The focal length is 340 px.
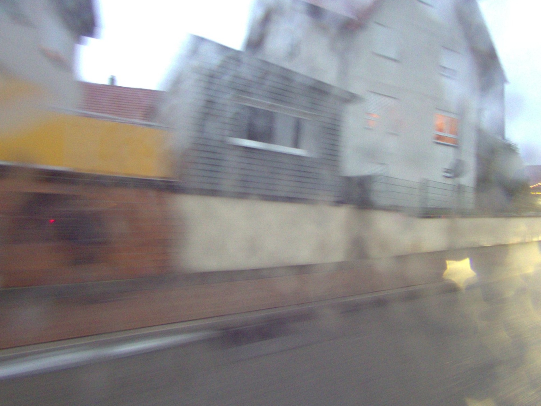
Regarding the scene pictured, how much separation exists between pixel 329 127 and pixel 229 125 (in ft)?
8.53

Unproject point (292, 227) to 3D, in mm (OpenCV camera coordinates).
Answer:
(492, 534, 7624)

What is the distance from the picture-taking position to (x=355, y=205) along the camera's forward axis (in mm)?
9764

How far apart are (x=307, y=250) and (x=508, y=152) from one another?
16.3m

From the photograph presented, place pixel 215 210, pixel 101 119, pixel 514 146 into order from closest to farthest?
1. pixel 101 119
2. pixel 215 210
3. pixel 514 146

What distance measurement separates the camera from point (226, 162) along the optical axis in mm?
6928

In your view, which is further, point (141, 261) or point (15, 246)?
point (141, 261)

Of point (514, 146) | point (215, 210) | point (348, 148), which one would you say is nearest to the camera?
point (215, 210)

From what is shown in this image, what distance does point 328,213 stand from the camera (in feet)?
26.6

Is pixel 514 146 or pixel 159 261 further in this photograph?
pixel 514 146

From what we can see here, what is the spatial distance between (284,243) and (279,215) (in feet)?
2.06

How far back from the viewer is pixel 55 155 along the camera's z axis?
18.3ft

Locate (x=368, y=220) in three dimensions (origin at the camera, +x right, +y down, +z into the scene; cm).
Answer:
(269, 46, 920)

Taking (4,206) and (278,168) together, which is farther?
(278,168)

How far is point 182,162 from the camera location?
7.35 metres

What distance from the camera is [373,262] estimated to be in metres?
8.83

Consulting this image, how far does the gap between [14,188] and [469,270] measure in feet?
28.9

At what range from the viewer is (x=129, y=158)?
613 centimetres

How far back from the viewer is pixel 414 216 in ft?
33.4

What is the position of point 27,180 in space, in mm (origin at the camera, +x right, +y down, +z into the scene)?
(-3761, -331, 5268)

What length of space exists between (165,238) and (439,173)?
1335 cm

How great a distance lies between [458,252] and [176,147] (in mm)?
8561

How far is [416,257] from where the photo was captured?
901 cm
